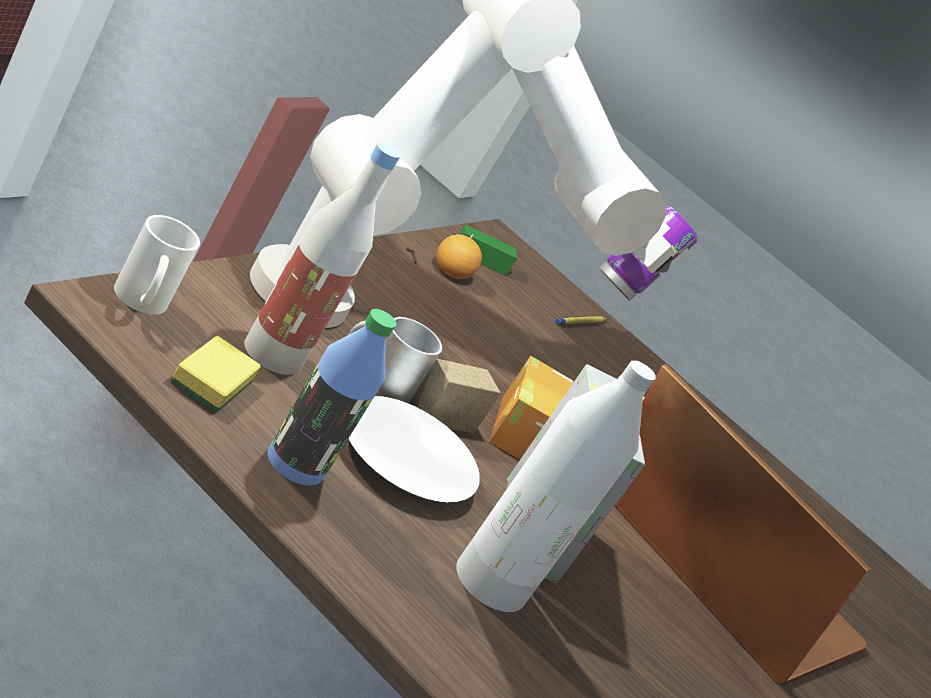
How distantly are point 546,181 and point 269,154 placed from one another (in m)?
2.307

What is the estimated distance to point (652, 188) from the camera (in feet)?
6.061

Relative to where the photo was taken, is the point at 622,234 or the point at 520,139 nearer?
the point at 622,234

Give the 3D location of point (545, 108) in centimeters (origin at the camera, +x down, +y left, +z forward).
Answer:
(-29.3, -9.8, 179.7)

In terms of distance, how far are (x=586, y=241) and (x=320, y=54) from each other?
1222mm

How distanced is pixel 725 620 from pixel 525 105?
3381 millimetres

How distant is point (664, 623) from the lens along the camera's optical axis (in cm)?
173.8

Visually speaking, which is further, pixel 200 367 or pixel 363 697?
pixel 363 697

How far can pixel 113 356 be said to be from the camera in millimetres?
1600

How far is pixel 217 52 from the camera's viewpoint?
5.028 m

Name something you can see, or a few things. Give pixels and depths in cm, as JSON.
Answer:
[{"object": "box", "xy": [456, 395], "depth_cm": 180.7}, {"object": "mug", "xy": [406, 357], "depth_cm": 177.2}]

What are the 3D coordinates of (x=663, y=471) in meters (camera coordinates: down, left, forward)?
(0.151, -0.245, 1.819)

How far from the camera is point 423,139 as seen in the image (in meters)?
1.779

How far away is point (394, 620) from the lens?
1.485 metres

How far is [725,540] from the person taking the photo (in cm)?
176.7

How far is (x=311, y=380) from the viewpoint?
5.094 ft

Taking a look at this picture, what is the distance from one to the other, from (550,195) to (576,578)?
395.3 centimetres

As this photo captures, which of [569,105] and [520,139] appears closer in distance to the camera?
[569,105]
